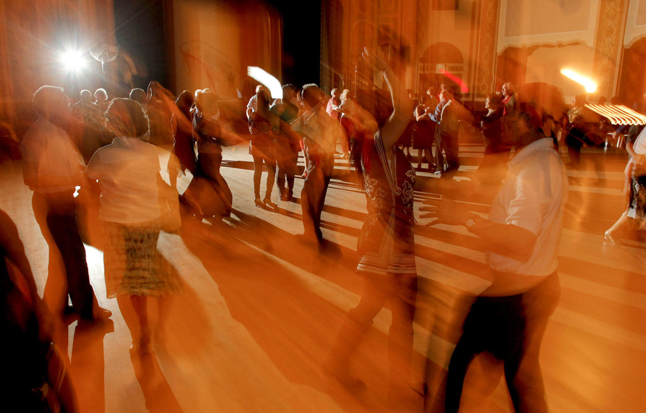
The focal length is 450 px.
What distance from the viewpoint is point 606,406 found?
239 cm

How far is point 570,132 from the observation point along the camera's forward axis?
345 inches

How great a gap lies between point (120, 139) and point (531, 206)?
2.11 metres

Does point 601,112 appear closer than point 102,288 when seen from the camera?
No

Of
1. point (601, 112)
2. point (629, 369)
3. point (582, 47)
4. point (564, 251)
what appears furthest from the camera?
point (582, 47)

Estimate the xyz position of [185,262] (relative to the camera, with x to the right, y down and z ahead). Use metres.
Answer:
(-1.36, 0.55, 4.49)

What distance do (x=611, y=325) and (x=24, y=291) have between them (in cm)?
353

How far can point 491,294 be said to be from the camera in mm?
1704

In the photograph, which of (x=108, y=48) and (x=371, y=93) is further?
(x=108, y=48)

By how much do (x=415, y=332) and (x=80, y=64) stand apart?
17796 millimetres

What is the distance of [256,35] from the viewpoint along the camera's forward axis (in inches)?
714

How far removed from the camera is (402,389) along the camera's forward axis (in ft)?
8.13

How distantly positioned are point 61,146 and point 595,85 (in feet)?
53.7

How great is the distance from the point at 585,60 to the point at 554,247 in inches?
645

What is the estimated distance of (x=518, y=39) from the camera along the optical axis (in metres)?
16.3

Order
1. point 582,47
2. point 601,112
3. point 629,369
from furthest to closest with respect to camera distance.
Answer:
1. point 582,47
2. point 601,112
3. point 629,369

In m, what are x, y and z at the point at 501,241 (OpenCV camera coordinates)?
(0.62, 0.12, 1.58)

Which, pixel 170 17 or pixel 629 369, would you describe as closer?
pixel 629 369

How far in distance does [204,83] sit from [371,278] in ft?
57.8

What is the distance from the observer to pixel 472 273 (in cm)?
421

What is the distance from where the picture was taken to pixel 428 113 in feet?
31.8

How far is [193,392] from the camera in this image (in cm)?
253

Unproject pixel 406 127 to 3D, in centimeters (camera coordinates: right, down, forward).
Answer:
(40, -38, 217)
